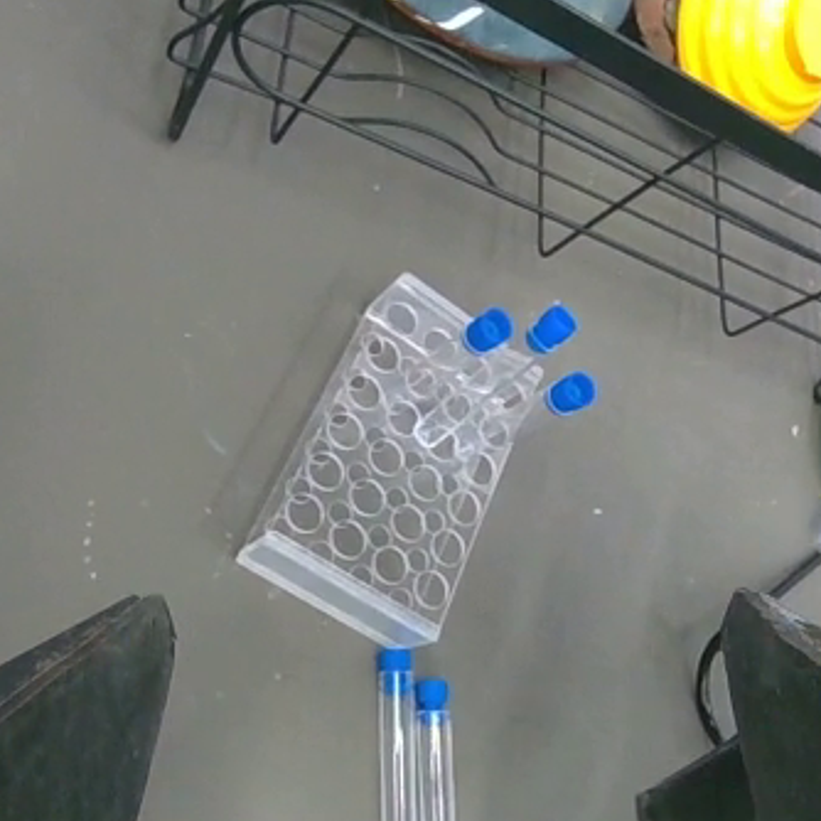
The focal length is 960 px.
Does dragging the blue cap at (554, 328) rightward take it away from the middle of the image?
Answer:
Yes
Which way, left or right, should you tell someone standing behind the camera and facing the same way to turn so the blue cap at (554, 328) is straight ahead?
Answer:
Right
